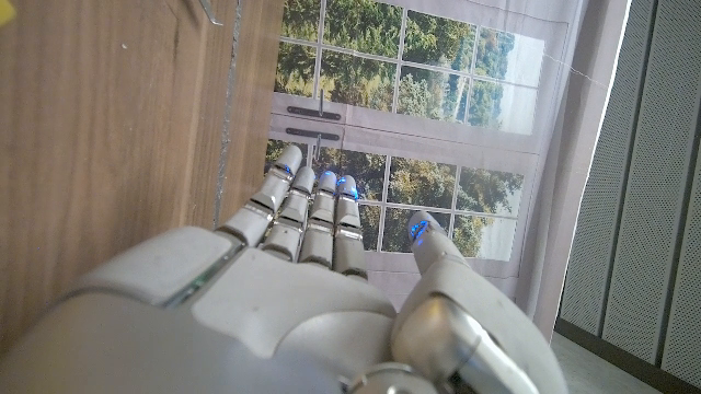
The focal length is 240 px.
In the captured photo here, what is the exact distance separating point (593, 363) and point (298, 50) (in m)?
1.62

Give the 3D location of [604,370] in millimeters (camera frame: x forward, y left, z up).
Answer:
(1049, -1066, -651)

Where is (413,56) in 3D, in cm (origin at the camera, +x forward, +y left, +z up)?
(60.8, -14.6, 34.3)

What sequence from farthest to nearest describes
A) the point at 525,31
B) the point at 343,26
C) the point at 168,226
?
the point at 525,31 > the point at 343,26 > the point at 168,226

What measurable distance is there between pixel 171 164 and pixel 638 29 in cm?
173.4

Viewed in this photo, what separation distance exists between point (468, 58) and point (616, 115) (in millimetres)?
1015

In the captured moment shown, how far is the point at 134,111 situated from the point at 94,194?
0.06 m

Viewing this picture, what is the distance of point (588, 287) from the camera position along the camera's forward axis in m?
1.20

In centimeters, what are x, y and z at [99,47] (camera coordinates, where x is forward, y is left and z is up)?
(13.0, 13.5, 7.7)

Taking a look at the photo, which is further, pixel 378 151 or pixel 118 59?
pixel 378 151

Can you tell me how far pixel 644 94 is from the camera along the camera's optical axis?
3.371 feet

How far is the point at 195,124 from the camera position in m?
0.24

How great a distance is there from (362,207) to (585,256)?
128.3 centimetres

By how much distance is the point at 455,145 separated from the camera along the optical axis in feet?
2.12

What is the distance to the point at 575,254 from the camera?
1250mm

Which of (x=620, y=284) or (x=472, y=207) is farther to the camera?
(x=620, y=284)

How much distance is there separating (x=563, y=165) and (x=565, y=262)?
25.3 centimetres

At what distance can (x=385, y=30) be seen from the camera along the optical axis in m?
0.59

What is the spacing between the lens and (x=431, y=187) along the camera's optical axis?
64.8cm

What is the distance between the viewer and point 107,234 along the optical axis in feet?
0.49

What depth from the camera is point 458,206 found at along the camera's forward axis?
0.67 m

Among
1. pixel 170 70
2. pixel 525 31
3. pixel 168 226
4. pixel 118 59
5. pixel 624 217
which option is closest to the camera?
pixel 118 59
